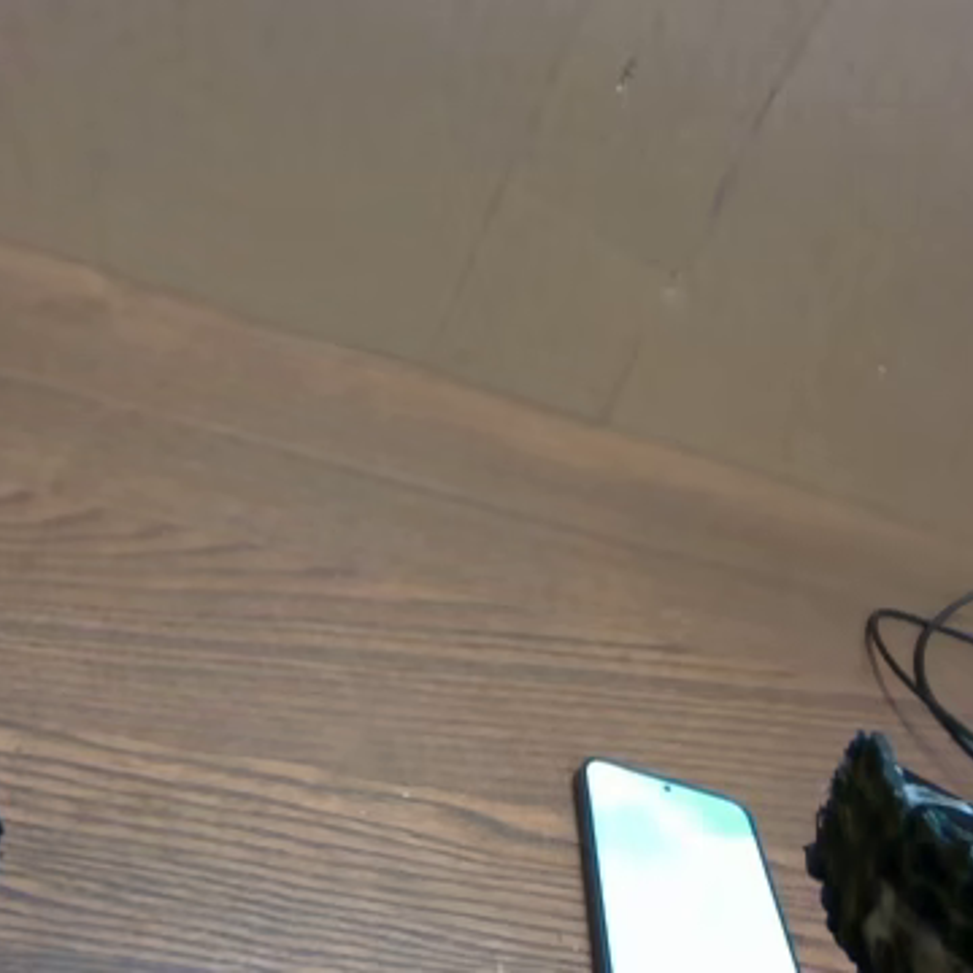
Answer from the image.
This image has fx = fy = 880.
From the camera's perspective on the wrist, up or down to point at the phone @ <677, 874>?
down
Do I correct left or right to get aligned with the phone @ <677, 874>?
right
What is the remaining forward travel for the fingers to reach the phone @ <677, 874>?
approx. 6.0 inches
